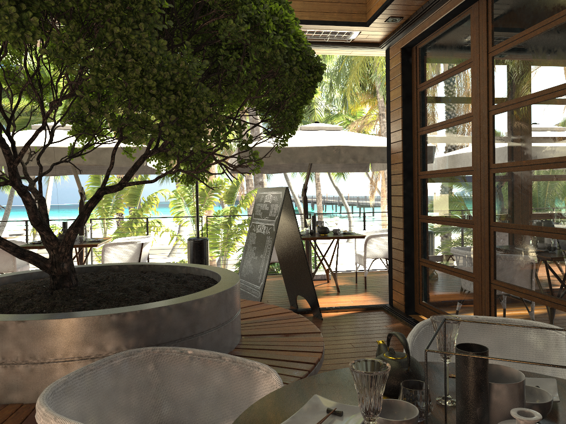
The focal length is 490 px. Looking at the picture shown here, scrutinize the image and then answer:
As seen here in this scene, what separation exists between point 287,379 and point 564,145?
227cm

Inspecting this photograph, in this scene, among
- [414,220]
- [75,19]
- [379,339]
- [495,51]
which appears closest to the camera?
[75,19]

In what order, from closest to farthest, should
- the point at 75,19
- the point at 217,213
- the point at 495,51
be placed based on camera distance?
the point at 75,19 → the point at 495,51 → the point at 217,213

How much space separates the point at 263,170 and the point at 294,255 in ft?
9.75

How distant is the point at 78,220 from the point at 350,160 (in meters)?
3.76

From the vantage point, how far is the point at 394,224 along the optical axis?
543 cm

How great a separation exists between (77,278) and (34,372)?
1.00 meters

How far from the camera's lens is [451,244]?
4476 mm

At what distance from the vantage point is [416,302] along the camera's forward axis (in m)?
5.20

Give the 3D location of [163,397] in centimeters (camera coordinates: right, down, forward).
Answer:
(-42, 68, 171)

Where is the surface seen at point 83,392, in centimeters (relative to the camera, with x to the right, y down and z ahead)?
(-61, 58, 150)

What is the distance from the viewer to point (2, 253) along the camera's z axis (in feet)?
19.5

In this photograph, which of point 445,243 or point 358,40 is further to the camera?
point 358,40

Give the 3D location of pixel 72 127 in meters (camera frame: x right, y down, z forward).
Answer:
(-1.63, -0.58, 3.79)

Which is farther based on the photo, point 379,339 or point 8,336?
point 379,339

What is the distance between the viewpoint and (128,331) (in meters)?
2.01

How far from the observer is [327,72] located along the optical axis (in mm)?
34981

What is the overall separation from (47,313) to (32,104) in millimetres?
2111

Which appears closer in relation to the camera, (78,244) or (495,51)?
(495,51)

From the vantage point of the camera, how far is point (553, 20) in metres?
3.11

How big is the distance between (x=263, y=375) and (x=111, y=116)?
98cm

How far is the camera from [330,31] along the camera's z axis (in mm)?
5068

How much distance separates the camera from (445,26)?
4483 millimetres
